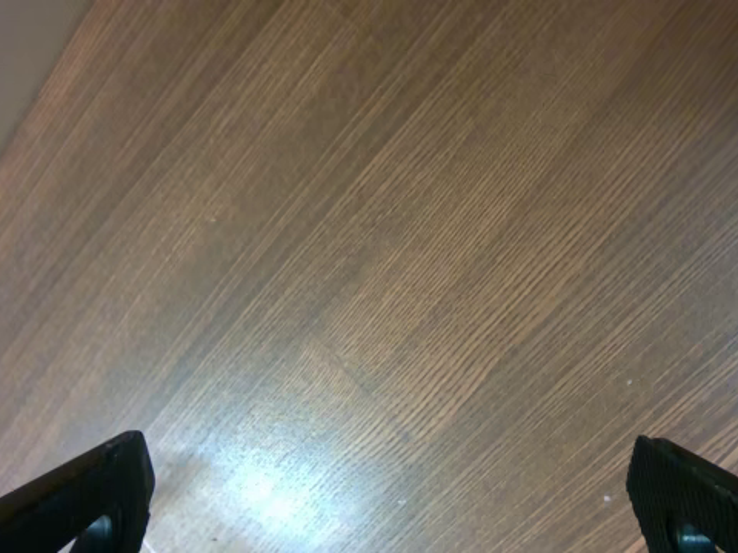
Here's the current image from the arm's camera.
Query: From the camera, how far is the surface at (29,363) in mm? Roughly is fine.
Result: 403 mm.
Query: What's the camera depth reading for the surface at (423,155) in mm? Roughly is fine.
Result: 303 mm.
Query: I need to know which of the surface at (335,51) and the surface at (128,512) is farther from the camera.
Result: The surface at (335,51).
